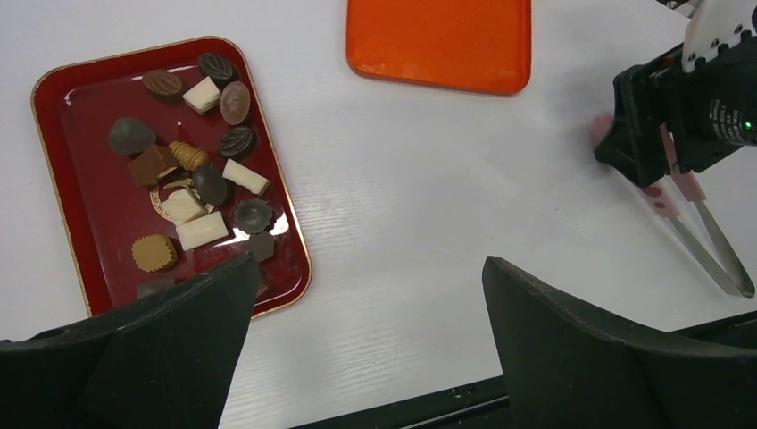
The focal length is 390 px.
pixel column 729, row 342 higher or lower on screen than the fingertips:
lower
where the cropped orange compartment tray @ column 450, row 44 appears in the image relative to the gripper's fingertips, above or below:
above
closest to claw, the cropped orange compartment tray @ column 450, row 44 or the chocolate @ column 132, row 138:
the chocolate
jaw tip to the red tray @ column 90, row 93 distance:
0.32 m
